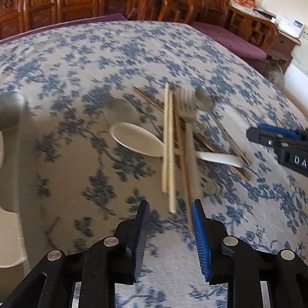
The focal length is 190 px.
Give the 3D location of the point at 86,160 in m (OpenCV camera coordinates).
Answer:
(-0.071, 0.007, 0.193)

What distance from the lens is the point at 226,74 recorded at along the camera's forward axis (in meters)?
0.374

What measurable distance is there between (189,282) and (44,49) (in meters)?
0.518

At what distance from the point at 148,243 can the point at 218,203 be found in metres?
0.082

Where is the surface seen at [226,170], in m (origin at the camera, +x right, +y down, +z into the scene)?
(0.085, 0.019, 0.210)

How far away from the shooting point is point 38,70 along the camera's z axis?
292mm

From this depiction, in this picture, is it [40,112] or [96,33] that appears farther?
[96,33]

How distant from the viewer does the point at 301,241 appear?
6.25 inches

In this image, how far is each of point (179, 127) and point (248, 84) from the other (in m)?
0.258

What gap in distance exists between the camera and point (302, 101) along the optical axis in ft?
4.300

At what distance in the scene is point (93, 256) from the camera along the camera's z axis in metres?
0.069

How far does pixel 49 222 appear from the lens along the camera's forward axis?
0.147 meters

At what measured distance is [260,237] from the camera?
0.162 m

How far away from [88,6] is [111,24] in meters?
0.688

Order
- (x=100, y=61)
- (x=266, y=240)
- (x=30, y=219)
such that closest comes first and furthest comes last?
1. (x=30, y=219)
2. (x=266, y=240)
3. (x=100, y=61)

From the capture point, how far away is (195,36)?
535mm

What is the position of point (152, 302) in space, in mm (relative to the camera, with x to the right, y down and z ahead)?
(-4, 118, 118)

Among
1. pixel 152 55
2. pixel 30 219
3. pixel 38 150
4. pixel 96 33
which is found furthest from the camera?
pixel 96 33

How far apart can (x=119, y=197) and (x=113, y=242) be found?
95mm

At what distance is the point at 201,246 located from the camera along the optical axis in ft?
0.254

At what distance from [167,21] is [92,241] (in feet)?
2.762

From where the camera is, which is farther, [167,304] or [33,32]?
[33,32]

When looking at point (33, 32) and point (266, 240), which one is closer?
point (266, 240)
